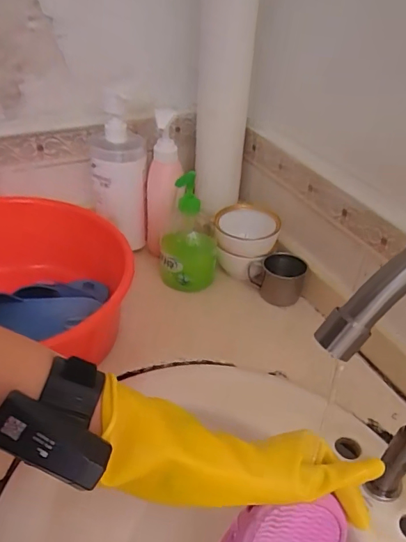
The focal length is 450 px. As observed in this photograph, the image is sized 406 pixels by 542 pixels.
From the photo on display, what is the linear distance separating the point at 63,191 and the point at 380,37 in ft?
1.594

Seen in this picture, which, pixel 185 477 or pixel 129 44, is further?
pixel 129 44

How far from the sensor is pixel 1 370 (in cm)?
27.8

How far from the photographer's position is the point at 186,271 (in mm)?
690

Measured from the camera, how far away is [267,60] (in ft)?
2.585

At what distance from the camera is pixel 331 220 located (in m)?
0.654

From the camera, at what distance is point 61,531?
1.374ft

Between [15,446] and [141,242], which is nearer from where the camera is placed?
[15,446]

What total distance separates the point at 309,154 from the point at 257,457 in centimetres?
49.4

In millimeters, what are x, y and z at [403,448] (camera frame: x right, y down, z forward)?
(180, 162, 373)

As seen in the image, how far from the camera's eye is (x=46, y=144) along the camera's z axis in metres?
0.737

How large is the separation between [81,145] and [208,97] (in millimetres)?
214

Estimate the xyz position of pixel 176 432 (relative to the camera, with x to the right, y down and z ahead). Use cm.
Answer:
(-1.8, 11.5, 29.7)

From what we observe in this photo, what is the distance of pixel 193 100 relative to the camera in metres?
0.804

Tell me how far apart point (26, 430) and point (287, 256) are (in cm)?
52.9

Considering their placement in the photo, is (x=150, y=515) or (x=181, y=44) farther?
(x=181, y=44)

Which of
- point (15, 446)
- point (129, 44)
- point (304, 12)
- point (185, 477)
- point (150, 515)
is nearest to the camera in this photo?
point (15, 446)

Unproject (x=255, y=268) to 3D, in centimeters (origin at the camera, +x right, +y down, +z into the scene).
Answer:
(8.0, 1.0, 70.2)

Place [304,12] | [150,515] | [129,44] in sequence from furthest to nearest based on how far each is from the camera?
[129,44]
[304,12]
[150,515]

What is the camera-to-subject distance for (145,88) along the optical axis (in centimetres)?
81.4

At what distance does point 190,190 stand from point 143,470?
46.5 cm

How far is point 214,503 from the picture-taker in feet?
0.983

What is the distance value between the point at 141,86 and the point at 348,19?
324mm
